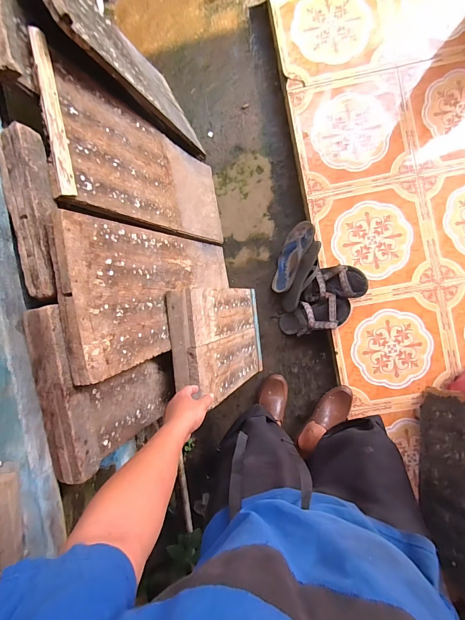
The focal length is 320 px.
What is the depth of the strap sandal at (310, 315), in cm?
118.1
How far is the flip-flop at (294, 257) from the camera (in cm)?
121.7
